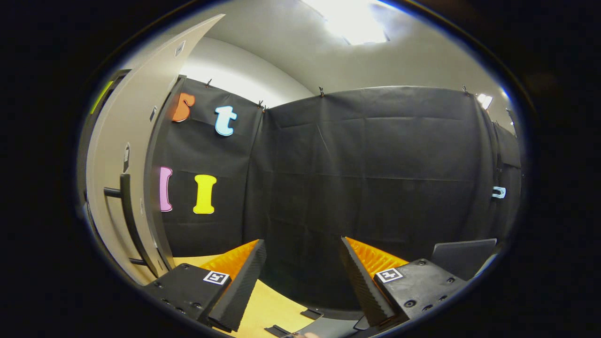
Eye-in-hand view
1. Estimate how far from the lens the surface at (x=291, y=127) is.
About 111.3 centimetres.
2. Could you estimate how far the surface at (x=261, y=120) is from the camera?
About 133.8 centimetres.
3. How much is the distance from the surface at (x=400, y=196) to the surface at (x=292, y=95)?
About 204.5 centimetres.
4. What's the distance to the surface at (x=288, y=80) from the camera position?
About 192.5 centimetres.
